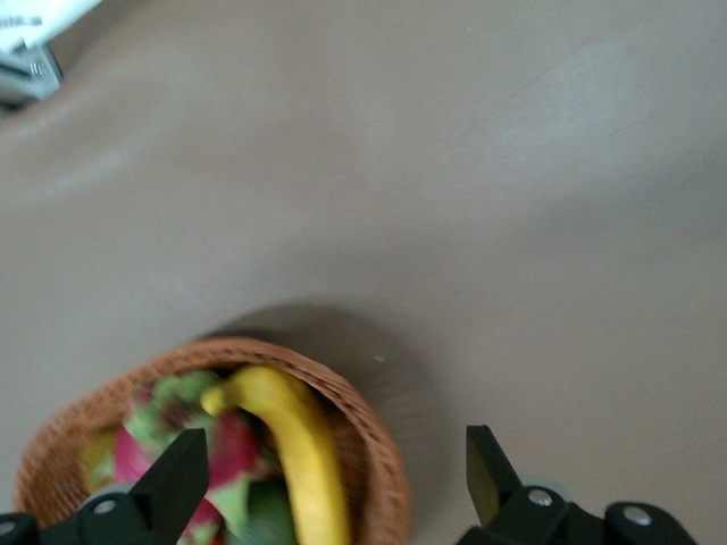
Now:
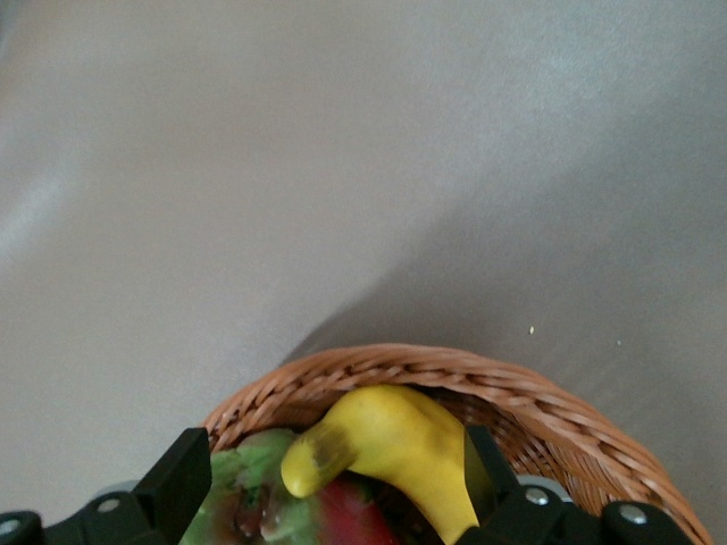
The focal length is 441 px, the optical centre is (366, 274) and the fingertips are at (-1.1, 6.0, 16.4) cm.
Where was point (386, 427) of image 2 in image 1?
[268, 392]
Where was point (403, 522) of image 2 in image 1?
[264, 440]
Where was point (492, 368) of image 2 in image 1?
[334, 381]
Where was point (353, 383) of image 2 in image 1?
[259, 362]
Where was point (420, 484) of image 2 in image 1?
[277, 425]
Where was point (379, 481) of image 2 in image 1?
[256, 417]
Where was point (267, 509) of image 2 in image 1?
[192, 414]
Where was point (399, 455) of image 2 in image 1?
[270, 408]
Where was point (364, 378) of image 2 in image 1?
[265, 362]
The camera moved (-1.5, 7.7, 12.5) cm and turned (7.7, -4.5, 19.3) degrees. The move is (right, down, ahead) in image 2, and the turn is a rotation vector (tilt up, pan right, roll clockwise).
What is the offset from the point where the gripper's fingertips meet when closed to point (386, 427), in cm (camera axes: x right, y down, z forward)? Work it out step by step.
Match in image 1: (268, 392)
Lens distortion: small
Without the rotation = (268, 392) rotated by (-7.7, 4.5, -19.3) degrees = (355, 477)
Disparity in y = 477 - 427 = 50 px
Pixels from centre = 477 - 274 = 203 px
Depth = (focal length × move down - pixels from centre × move ahead) / disparity = (441 × 7.7 - 203 × 12.5) / 50 = (3395.7 - 2537.5) / 50 = 858.2 / 50 = 17.2 cm
Right of the camera = (x - centre x) × depth / focal length = (386 - 366) × 17.2 / 441 = 0.8 cm
Down from the camera = (y - centre y) × depth / focal length = (427 - 274) × 17.2 / 441 = 6.0 cm
Offset = (right, down, depth) - fingertips = (0.8, 6.0, 17.2) - (-1.1, 6.0, 16.4) = (1.9, 0.0, 0.8) cm
Between the fingers? maybe
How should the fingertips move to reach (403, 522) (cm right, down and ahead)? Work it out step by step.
Match in image 1: (264, 440)
Lens distortion: small
Without the rotation = (264, 440) rotated by (-7.7, 4.5, -19.3) degrees = (368, 529)
Disparity in x = 368 - 403 = -35 px
Pixels from centre = 368 - 366 = 2 px
Depth = (focal length × move right - pixels from centre × move ahead) / disparity = (441 × (-1.5) - 2 × 12.5) / (-35) = (-661.5 - 25) / (-35) = -686.5 / (-35) = 19.6 cm
Right of the camera ≈ 1.7 cm
Down from the camera ≈ 11.2 cm
Offset = (right, down, depth) - fingertips = (1.7, 11.2, 19.6) - (-1.1, 6.0, 16.4) = (2.8, 5.2, 3.2) cm
Between the fingers? no
